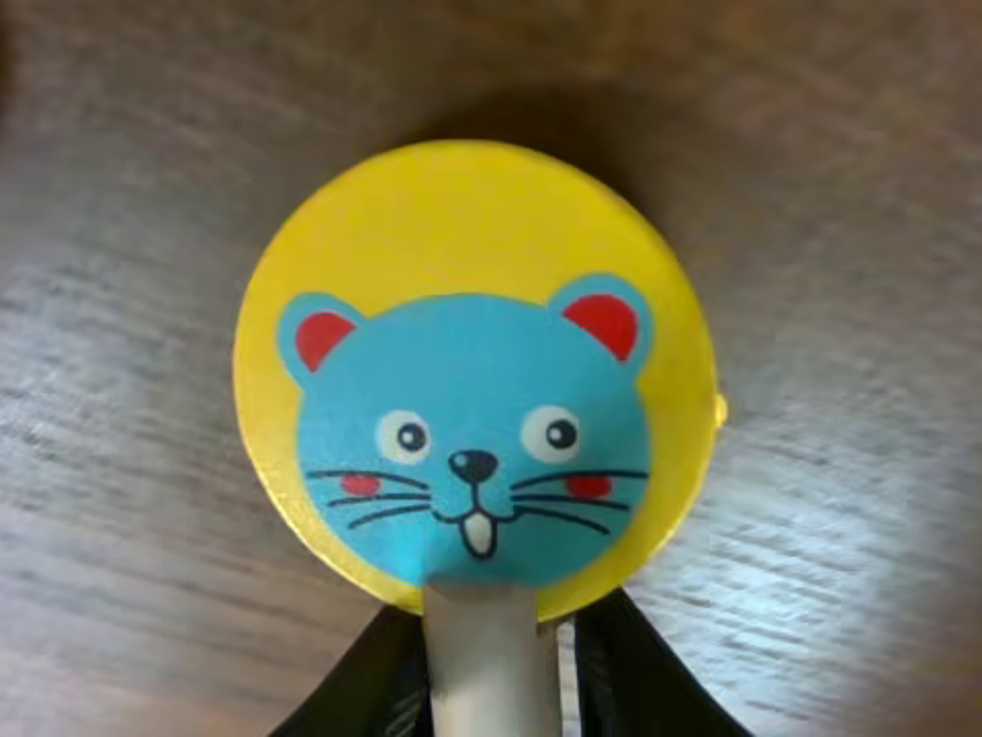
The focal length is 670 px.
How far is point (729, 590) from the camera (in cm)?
9.6
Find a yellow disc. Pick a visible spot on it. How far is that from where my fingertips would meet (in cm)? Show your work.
Where the fingertips would meet: at (509, 605), depth ~ 9.5 cm
Yellow disc: at (479, 406), depth ~ 6.5 cm
Ahead = object depth - fingertip depth = 6.5 - 9.5 = -3.0 cm
Right of the fingertips ~ -0.3 cm
Down from the fingertips ~ -3.0 cm
Total distance = sqrt(ahead**2 + right**2 + down**2) = sqrt((-3.0)**2 + (-0.3)**2 + (-3.0)**2) = 4.3 cm
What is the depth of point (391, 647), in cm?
6.9
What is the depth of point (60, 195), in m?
0.08
